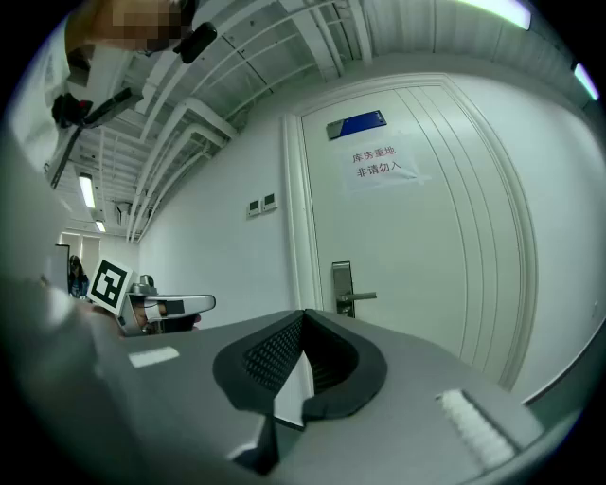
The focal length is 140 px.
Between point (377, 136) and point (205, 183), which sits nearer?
point (377, 136)

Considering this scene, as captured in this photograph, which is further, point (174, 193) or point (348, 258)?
point (174, 193)

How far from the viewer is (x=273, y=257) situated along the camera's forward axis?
0.672 metres

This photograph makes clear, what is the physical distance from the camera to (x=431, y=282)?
378mm

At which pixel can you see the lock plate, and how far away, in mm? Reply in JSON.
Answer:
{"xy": [341, 290], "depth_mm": 520}

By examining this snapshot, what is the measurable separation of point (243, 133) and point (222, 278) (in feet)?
3.593

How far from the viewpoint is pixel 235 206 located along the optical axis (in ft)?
2.747

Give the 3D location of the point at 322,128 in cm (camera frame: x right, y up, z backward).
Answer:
(8.9, 58.0, -61.8)

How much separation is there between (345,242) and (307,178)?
1.127ft

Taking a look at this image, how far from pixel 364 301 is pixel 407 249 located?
243 millimetres

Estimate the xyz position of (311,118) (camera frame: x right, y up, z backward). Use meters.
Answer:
(0.039, 0.681, -0.651)

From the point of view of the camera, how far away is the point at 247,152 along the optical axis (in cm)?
85.2

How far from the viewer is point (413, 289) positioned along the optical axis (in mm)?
406

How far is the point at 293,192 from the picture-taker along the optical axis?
0.635 m

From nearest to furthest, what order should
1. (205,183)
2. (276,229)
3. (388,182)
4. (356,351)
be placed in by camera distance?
1. (356,351)
2. (388,182)
3. (276,229)
4. (205,183)

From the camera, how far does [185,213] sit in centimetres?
122.2

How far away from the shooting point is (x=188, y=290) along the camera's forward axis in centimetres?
106.3

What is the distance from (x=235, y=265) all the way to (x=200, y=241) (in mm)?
508
